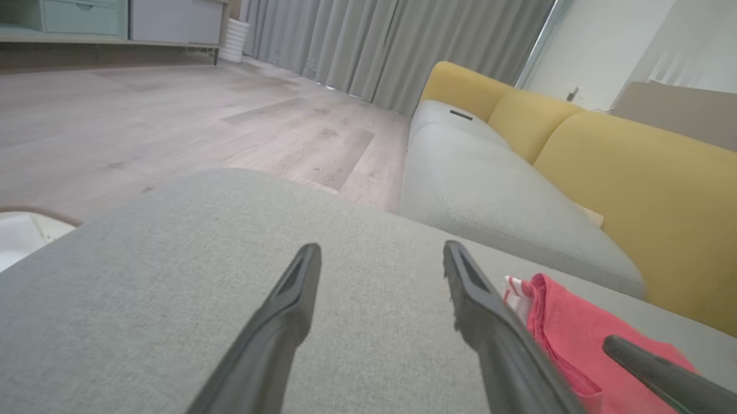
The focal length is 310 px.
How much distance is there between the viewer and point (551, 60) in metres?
2.695

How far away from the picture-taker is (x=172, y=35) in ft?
6.909

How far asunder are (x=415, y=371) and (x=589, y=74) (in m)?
2.475

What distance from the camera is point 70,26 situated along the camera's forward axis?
1.479m

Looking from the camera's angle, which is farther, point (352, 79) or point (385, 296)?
point (352, 79)

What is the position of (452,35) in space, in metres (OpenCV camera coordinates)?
(0.891, -1.821, 3.352)

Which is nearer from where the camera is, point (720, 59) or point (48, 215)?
point (48, 215)

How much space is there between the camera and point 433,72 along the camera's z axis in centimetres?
280.4

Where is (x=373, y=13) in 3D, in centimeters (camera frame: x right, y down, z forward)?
(5.9, -205.1, 336.7)

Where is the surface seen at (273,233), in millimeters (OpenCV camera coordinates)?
(-100, 28, 331)

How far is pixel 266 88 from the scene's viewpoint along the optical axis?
259.6 cm

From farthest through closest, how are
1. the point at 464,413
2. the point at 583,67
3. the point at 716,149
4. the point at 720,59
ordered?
the point at 583,67, the point at 720,59, the point at 716,149, the point at 464,413

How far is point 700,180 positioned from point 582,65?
1.815 meters

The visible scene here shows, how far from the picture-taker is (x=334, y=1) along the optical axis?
3379mm

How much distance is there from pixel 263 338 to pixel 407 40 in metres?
3.854

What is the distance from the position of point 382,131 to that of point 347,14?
1.665 metres

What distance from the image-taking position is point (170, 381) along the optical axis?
0.177 metres

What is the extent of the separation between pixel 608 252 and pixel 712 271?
0.650 feet

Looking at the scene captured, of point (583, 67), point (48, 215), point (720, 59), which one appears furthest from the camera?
point (583, 67)

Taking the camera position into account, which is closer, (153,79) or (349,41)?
(153,79)

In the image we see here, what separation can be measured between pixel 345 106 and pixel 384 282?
115.24 inches

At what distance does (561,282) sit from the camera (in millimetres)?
437

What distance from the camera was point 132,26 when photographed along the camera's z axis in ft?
5.867
